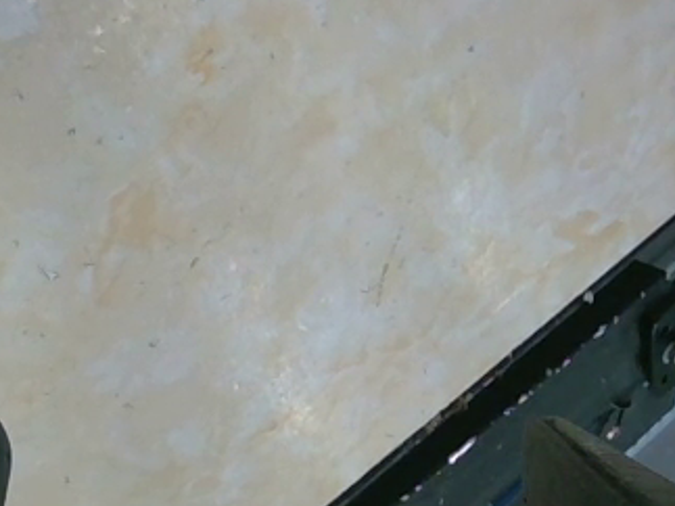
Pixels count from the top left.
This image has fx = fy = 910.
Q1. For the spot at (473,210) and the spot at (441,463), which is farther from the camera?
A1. Of the spot at (473,210) and the spot at (441,463), the one farther from the camera is the spot at (441,463).

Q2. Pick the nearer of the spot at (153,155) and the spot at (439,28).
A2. Out of the spot at (153,155) and the spot at (439,28), closest to the camera is the spot at (153,155).

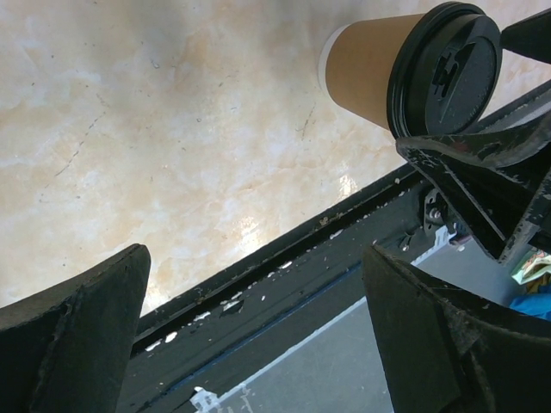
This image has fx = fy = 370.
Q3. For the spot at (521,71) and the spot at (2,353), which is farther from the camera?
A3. Of the spot at (521,71) and the spot at (2,353), the one farther from the camera is the spot at (521,71).

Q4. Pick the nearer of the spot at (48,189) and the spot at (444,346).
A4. Out of the spot at (48,189) and the spot at (444,346), closest to the camera is the spot at (444,346).

